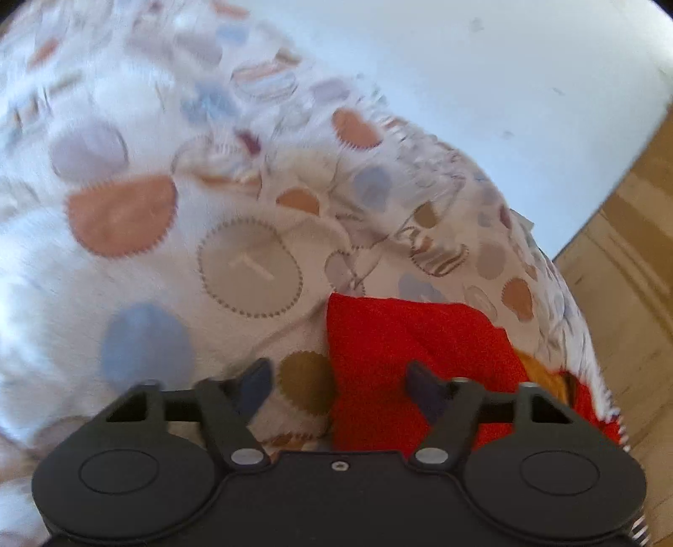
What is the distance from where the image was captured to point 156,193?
0.167 metres

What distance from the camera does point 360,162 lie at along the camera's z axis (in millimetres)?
322

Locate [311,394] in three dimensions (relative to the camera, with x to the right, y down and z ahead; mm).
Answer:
(-18, 60, 179)

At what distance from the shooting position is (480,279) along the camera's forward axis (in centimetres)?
37.5

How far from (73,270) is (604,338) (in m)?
1.399

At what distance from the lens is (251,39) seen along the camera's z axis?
0.334 meters

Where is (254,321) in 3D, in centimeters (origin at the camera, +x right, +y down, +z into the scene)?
(-5.3, 1.8, 18.6)

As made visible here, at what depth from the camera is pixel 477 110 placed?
102.1cm

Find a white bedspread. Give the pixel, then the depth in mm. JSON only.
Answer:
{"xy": [252, 210], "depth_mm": 221}

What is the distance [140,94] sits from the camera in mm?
180

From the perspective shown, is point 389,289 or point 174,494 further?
point 389,289

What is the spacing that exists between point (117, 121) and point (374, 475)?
0.259m

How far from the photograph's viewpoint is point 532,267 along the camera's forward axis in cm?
53.1

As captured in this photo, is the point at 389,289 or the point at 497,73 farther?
the point at 497,73

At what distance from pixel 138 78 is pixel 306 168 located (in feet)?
0.636

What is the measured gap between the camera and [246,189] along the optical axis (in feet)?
0.766

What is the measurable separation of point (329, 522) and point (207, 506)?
2.2 cm

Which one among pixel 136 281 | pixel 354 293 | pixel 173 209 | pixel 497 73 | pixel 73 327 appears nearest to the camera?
pixel 73 327
